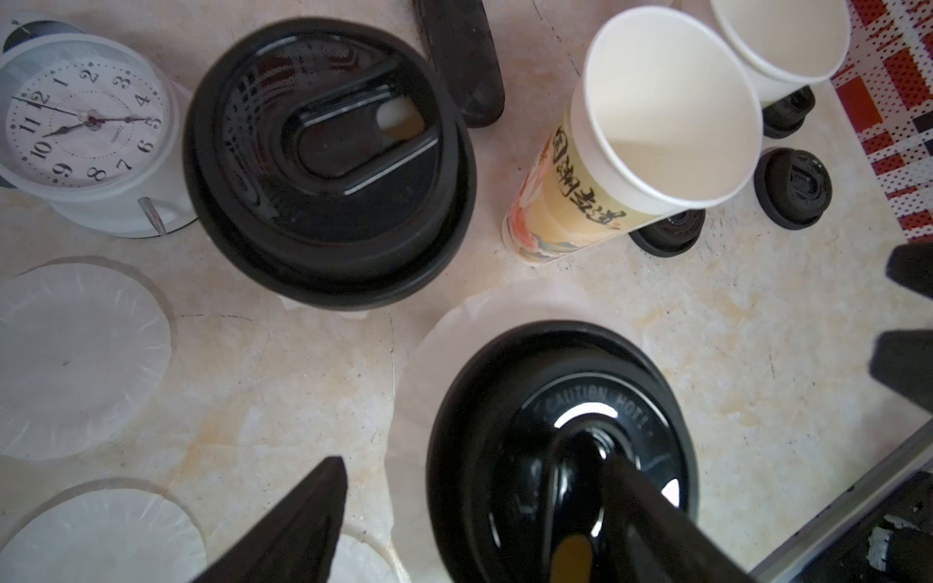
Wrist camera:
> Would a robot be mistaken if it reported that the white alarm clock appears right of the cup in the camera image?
yes
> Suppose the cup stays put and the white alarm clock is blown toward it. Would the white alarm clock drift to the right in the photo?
yes
